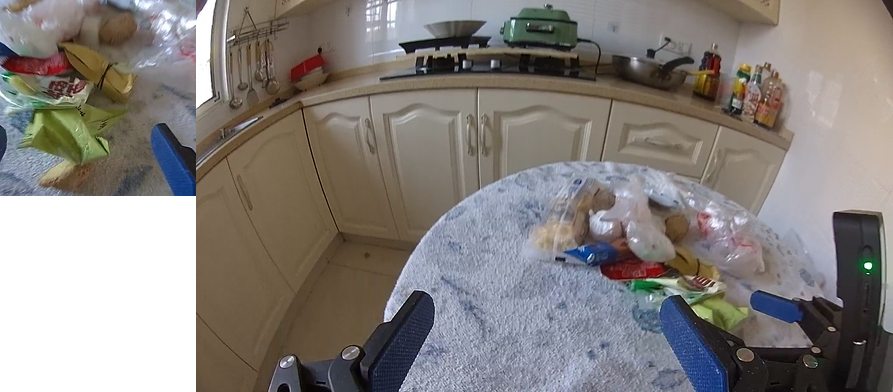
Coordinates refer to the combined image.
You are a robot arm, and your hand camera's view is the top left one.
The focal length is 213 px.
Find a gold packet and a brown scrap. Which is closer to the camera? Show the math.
Gold packet: at (99, 70), depth ≈ 17.4 cm
Brown scrap: at (61, 174), depth ≈ 12.3 cm
Compare the depths: 12.3 < 17.4
Closer: brown scrap
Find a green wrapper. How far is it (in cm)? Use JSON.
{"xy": [68, 135], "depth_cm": 12.2}
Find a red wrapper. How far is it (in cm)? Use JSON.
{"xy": [41, 64], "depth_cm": 18.5}
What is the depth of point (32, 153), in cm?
15.2
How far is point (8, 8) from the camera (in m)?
0.24
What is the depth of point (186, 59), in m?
0.15
